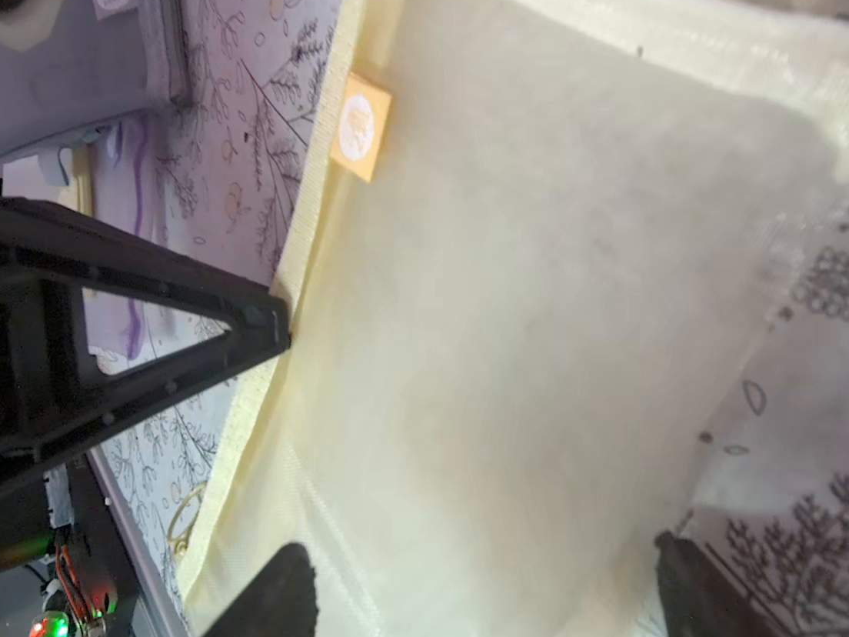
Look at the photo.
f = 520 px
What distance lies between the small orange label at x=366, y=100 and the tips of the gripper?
About 4.3 inches from the small orange label at x=366, y=100.
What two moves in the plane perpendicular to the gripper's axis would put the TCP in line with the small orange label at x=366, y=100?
The alignment correction needed for the small orange label at x=366, y=100 in the gripper's own frame is 1.3 inches to the left and 2.6 inches up.
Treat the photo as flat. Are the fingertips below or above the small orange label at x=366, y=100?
The fingertips appear below the small orange label at x=366, y=100 in the photo.
